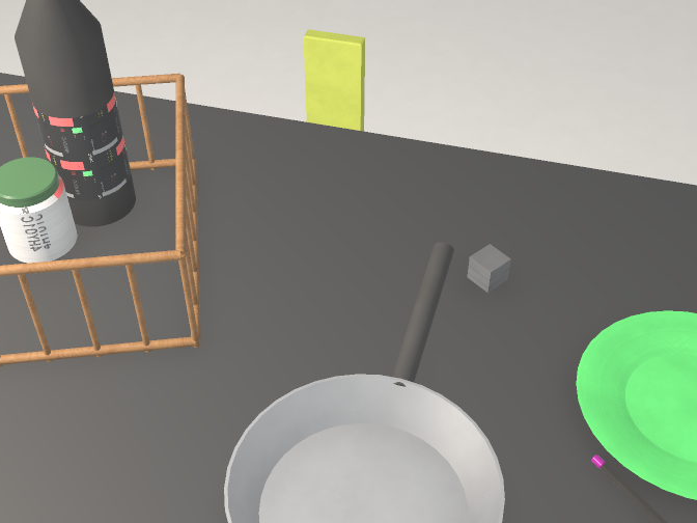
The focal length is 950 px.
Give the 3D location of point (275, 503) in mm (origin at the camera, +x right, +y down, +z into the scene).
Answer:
(-65, 216, 851)

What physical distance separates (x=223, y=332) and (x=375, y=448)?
0.216m

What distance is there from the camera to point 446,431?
88.4 centimetres

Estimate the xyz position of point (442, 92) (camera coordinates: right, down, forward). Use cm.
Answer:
(27.5, -49.4, 279.7)

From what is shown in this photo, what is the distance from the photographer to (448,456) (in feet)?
2.897

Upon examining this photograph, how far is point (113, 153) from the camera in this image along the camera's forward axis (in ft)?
3.516

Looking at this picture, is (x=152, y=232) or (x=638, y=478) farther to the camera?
(x=152, y=232)

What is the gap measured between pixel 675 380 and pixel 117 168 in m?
0.646

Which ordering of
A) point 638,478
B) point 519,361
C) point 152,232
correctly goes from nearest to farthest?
point 638,478 → point 519,361 → point 152,232

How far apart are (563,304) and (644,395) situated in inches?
5.50

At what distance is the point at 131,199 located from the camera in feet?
3.728

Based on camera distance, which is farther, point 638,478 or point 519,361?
point 519,361

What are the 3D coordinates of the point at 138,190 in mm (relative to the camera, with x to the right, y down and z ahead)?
(-257, -87, 1169)

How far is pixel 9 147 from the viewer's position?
4.036 ft

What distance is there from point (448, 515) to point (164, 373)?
0.320 meters

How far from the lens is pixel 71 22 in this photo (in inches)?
37.75

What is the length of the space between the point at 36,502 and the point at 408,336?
1.228ft

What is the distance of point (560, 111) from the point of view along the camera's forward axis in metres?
2.730

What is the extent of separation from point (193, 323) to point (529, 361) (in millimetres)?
344

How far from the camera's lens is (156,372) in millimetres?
965

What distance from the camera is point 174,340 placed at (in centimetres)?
97.9

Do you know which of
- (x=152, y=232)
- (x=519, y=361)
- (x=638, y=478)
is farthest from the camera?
(x=152, y=232)
